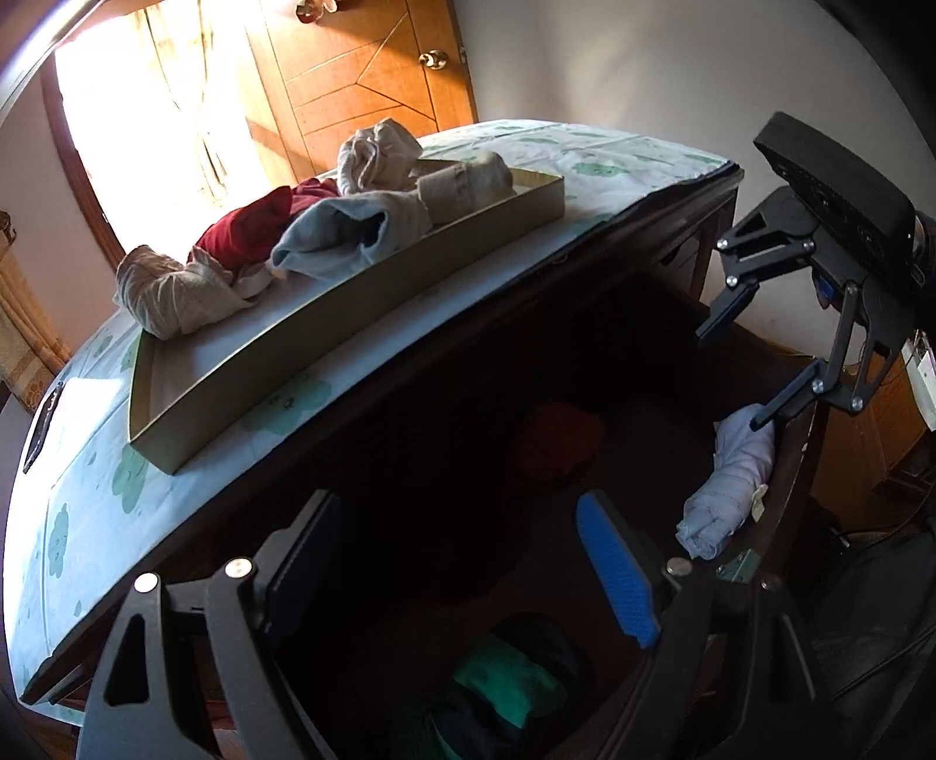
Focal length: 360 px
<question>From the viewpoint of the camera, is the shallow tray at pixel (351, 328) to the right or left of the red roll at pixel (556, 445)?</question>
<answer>left</answer>
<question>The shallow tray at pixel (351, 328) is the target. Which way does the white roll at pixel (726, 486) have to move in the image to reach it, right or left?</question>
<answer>left</answer>
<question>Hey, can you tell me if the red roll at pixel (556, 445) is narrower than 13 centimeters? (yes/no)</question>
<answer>yes</answer>
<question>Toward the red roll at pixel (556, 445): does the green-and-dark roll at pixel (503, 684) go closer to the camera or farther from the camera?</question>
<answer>farther</answer>
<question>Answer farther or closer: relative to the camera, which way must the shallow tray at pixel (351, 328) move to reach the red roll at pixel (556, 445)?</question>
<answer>farther</answer>
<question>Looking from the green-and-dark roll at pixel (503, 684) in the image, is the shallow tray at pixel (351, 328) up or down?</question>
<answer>up</answer>
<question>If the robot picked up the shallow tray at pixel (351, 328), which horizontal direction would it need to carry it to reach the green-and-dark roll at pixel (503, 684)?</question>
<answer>right</answer>
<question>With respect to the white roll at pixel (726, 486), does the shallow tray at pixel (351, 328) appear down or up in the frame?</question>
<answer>up</answer>
